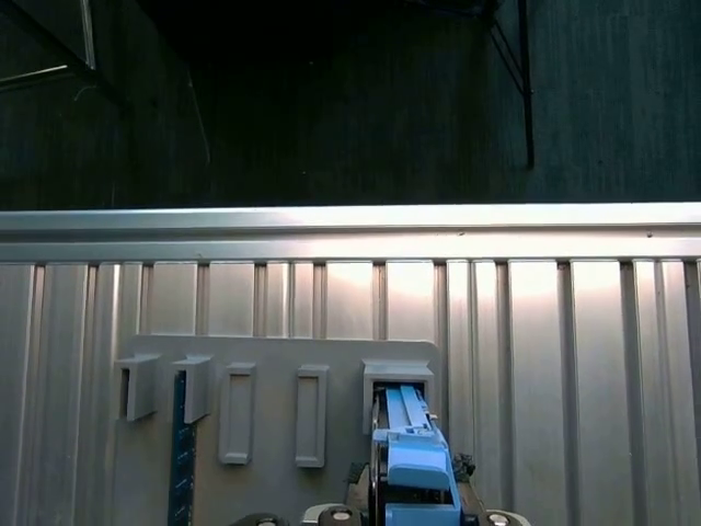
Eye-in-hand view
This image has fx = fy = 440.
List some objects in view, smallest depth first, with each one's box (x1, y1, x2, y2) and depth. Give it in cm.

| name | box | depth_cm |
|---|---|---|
| dark blue strip | [168, 371, 196, 526] | 25.5 |
| gray plastic board | [114, 335, 446, 526] | 26.7 |

